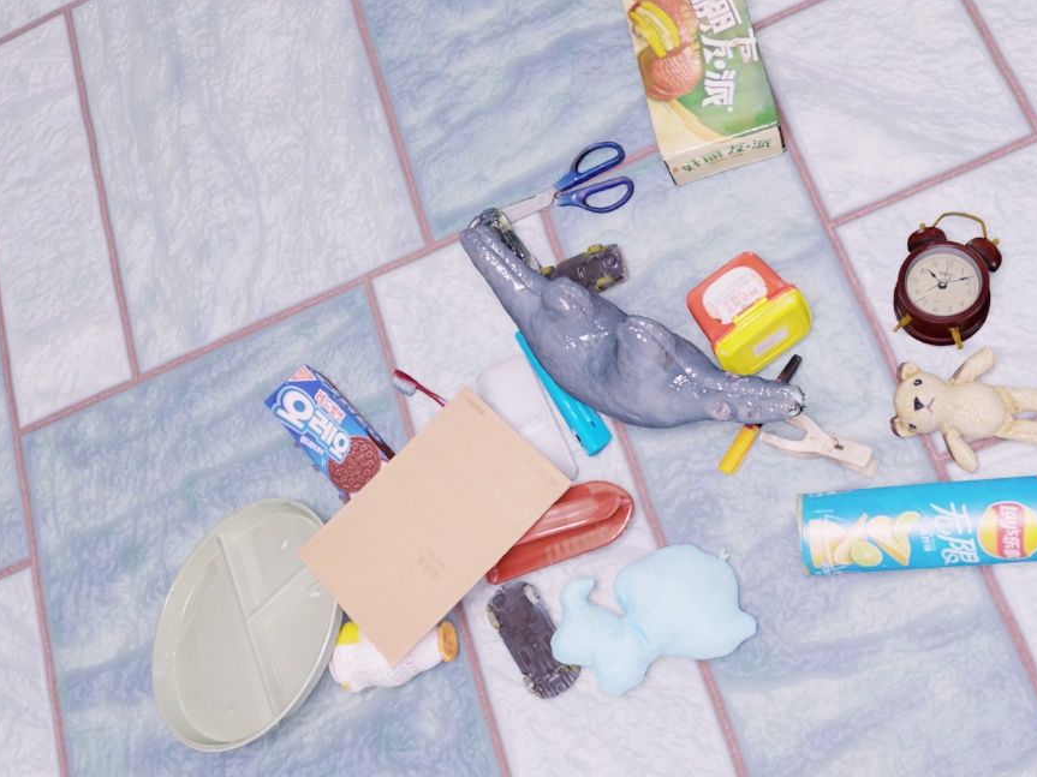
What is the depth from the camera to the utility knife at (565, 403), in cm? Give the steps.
Edges: (516, 331), (601, 451)
Real size parallel to the image plane ≈ 13.7 cm
Size in the image = √((601 − 516)² + (451 − 331)²) = 147 px
Focal length ≈ 1100 px
Depth = focal length × real size / size in the image = 1100 × 13.7 / 147 = 102.5 cm
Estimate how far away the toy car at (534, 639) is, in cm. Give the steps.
Edges: (501, 586), (561, 693)
Real size parallel to the image plane ≈ 10.7 cm
Size in the image = √((561 − 501)² + (693 − 586)²) = 123 px
Depth = focal length × real size / size in the image = 1100 × 10.7 / 123 = 95.7 cm
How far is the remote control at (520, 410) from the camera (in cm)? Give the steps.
Edges: (496, 364), (573, 480)
Real size parallel to the image plane ≈ 12.9 cm
Size in the image = √((573 − 496)² + (480 − 364)²) = 139 px
Depth = focal length × real size / size in the image = 1100 × 12.9 / 139 = 102.1 cm
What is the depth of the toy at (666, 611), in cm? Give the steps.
Edges: (552, 653), (738, 584)
Real size parallel to the image plane ≈ 16.8 cm
Size in the image = √((738 − 552)² + (653 − 584)²) = 198 px
Depth = focal length × real size / size in the image = 1100 × 16.8 / 198 = 93.3 cm
